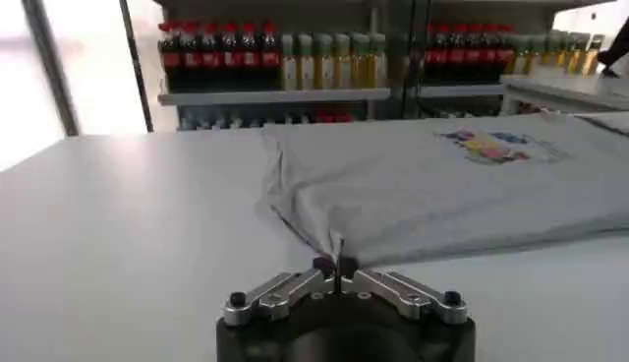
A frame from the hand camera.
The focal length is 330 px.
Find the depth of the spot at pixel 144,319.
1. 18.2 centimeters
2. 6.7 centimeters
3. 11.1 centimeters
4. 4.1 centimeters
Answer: 1. 18.2 centimeters
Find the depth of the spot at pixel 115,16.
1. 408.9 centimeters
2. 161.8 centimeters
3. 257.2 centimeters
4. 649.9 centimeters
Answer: 2. 161.8 centimeters
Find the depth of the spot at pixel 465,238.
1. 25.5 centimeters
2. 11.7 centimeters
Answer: 1. 25.5 centimeters
